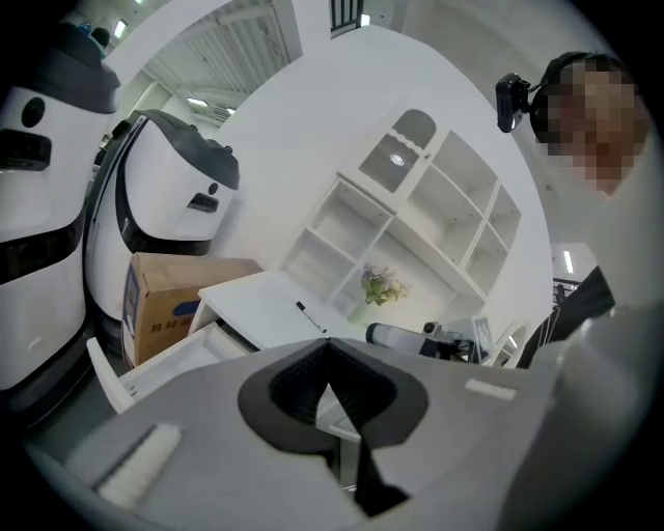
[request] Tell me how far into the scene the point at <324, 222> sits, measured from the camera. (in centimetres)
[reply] ~86.8 cm
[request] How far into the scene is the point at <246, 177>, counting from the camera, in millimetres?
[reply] ~880 mm
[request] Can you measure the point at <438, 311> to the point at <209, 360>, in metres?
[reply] ~1.166 m
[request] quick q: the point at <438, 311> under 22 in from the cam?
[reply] No
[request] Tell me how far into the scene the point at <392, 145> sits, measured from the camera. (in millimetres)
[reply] ~574 mm
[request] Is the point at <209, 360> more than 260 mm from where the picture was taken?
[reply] Yes
